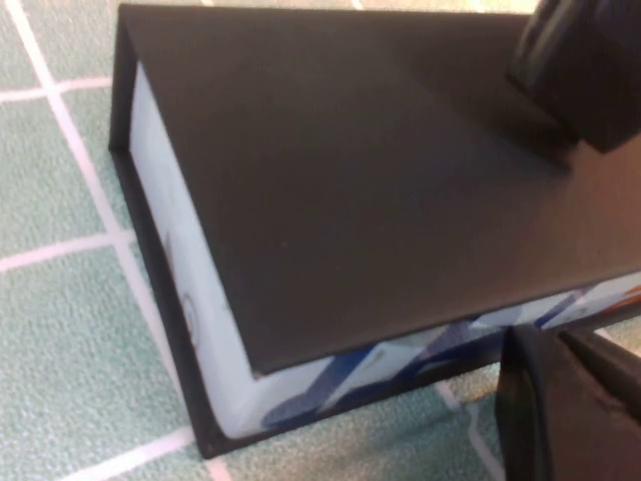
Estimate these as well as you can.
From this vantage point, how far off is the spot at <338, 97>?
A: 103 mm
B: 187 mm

A

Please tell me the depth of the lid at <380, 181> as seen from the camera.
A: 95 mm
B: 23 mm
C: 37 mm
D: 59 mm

A

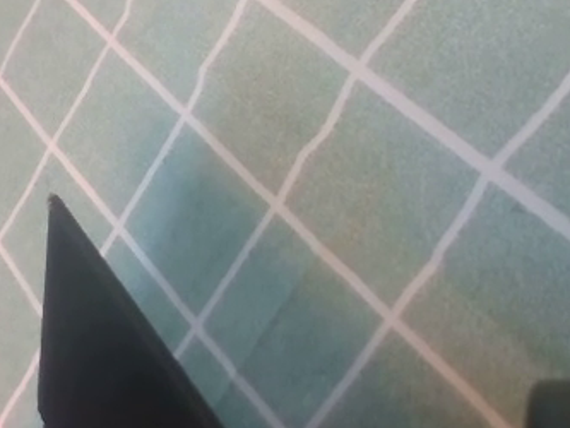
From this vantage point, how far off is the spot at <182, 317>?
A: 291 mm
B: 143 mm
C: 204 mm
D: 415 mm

A

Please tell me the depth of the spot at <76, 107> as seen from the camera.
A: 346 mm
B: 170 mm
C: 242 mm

A

